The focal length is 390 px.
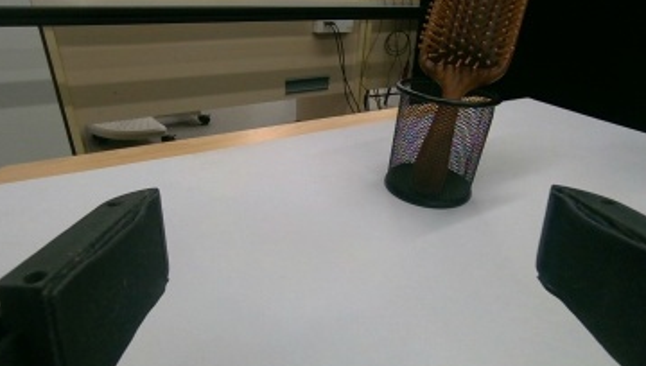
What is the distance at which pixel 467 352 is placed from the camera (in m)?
0.22

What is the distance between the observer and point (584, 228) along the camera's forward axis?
80 mm

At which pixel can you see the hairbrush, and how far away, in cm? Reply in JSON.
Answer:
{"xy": [472, 24], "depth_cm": 33.5}

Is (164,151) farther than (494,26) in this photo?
Yes

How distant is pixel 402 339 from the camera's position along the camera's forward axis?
22.2 centimetres

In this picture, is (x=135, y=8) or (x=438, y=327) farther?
(x=135, y=8)

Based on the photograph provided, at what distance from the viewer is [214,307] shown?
0.770 ft

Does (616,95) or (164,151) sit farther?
(616,95)

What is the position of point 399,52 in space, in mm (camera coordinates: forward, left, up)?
(1772, -345, 592)

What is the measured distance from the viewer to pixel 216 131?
2066 mm

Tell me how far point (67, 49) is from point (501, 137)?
123.3 centimetres

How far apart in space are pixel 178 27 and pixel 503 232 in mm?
1262

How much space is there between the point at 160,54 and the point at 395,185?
118.2 centimetres

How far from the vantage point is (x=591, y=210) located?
0.264ft

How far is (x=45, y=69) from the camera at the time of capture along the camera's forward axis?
1.11 m

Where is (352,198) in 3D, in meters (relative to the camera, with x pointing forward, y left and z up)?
(0.360, -0.027, -0.014)

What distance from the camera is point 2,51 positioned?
1.04 meters

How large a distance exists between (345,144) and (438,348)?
0.29 meters
